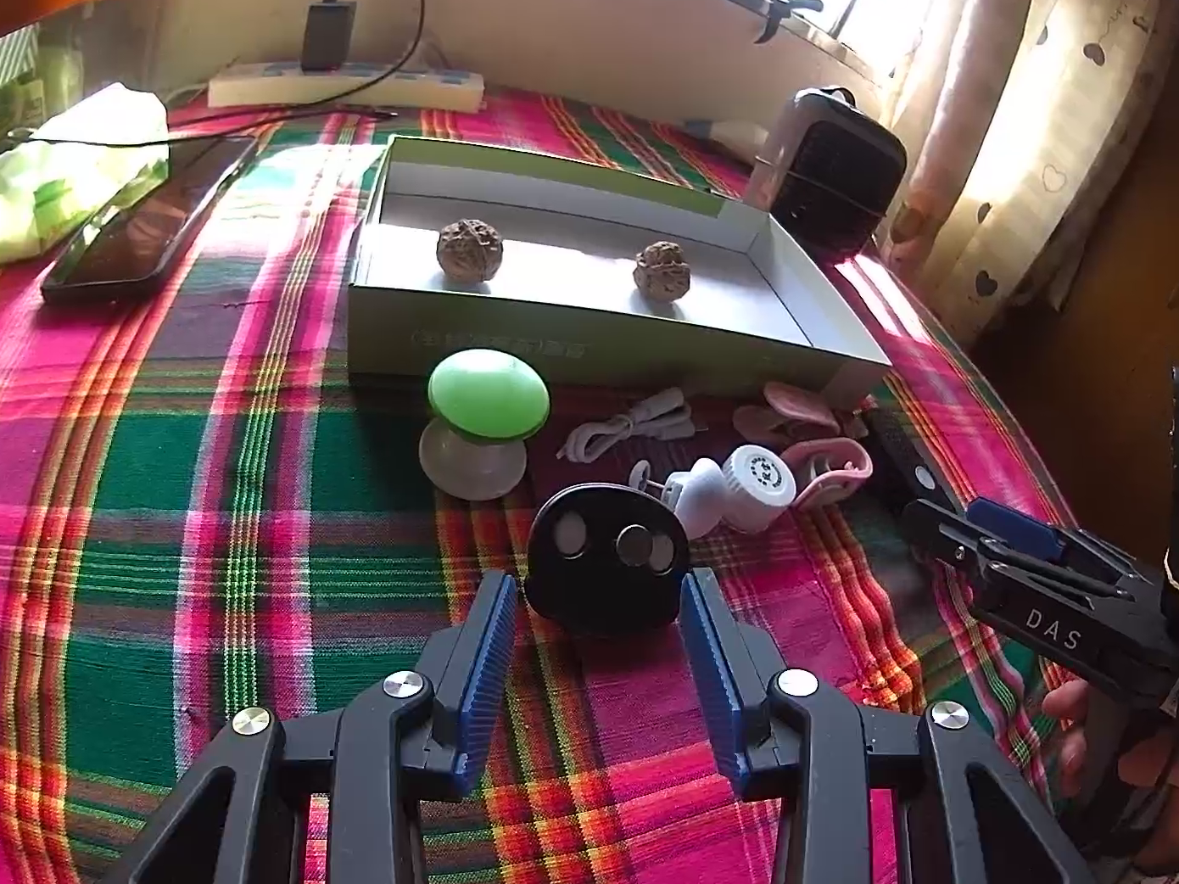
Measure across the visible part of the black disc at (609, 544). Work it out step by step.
Real span ≈ 3.9 cm
Edges: (602, 634), (615, 484)
Span in the image = sqrt((615 - 602)^2 + (634 - 484)^2) = 151 px
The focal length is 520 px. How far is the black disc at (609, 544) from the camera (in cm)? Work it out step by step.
Depth = focal length * real span / span in the image = 520 * 3.9 / 151 = 13.4 cm
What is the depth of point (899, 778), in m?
0.060
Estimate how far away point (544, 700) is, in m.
0.120
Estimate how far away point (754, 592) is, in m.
0.162
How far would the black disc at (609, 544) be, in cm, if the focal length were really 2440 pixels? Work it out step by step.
Depth = focal length * real span / span in the image = 2440 * 3.9 / 151 = 63.0 cm
